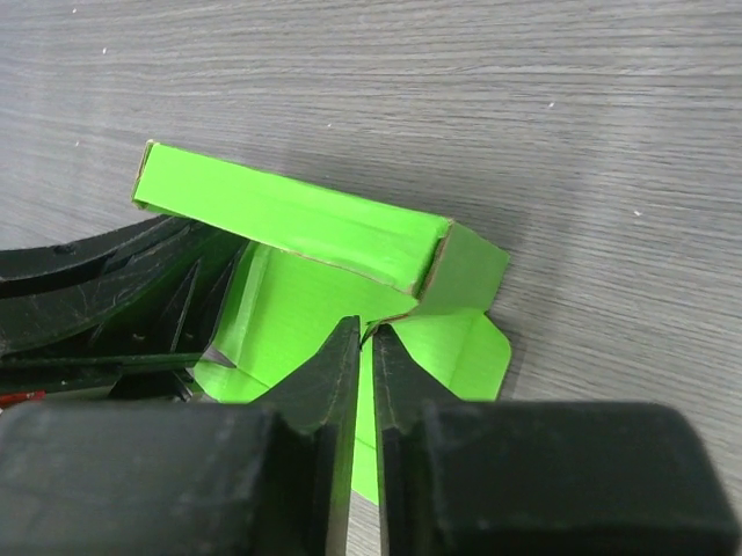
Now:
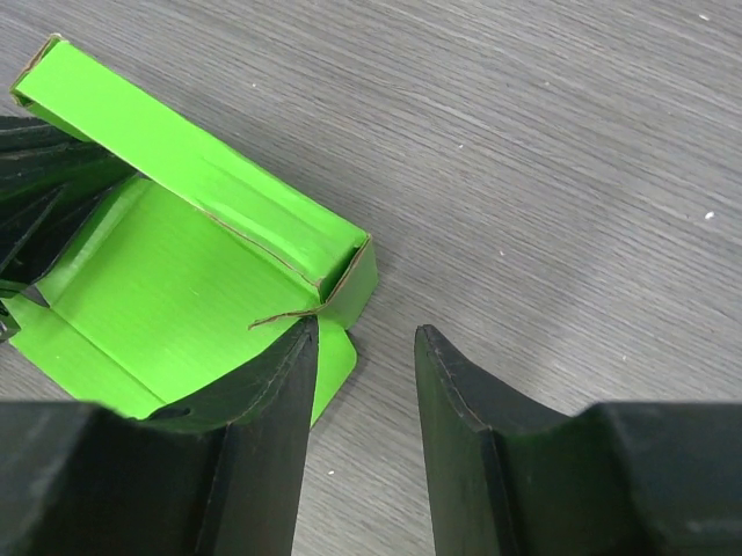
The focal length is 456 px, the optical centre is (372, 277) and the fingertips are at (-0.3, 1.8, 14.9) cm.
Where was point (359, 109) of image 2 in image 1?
[430, 108]
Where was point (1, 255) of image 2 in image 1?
[172, 333]
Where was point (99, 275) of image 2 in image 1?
[260, 329]
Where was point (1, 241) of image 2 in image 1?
[170, 322]
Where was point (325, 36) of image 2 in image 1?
[378, 50]
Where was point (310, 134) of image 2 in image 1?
[389, 153]
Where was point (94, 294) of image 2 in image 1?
[264, 347]
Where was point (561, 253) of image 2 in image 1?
[726, 189]
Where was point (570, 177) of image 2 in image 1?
[713, 87]
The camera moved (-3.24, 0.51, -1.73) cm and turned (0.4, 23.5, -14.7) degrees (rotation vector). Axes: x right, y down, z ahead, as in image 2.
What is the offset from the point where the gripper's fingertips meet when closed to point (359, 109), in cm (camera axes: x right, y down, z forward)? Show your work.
Same point in image 1: (430, 108)
Lens distortion: small
With the camera's turn undone = (430, 108) rotated by (-0.4, -23.5, 14.7) degrees = (284, 106)
Disparity in x = 284 − 359 = -75 px
Pixels from centre = 284 − 372 = -88 px
Depth = (focal length × move right − pixels from centre × move ahead) ÷ disparity = (456 × (-3.24) − (-88) × (-1.73)) ÷ (-75) = (-1477.44 − 152.24) ÷ (-75) = -1629.68 ÷ (-75) = 21.7 cm
Right of the camera = (x − centre x) × depth ÷ focal length = (359 − 372) × 21.7 ÷ 456 = -0.6 cm
Down from the camera = (y − centre y) × depth ÷ focal length = (109 − 277) × 21.7 ÷ 456 = -8.0 cm
Offset = (right, down, depth) − fingertips = (-0.6, -8.0, 21.7) − (-0.3, 1.8, 14.9) = (-0.3, -9.8, 6.8) cm
Between the fingers? no
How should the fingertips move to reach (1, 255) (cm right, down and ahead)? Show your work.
Same point in image 1: (172, 333)
Lens distortion: small
With the camera's turn undone = (172, 333) rotated by (-0.4, -23.5, 14.7) degrees = (-131, 255)
Disparity in x = -131 − 1 = -132 px
Pixels from centre = -131 − 372 = -503 px
Depth = (focal length × move right − pixels from centre × move ahead) ÷ disparity = (456 × (-3.24) − (-503) × (-1.73)) ÷ (-132) = (-1477.44 − 870.19) ÷ (-132) = -2347.63 ÷ (-132) = 17.8 cm
Right of the camera ≈ -14.7 cm
Down from the camera ≈ -0.9 cm
Offset = (right, down, depth) − fingertips = (-14.7, -0.9, 17.8) − (-0.3, 1.8, 14.9) = (-14.4, -2.7, 2.9) cm
Between the fingers? no
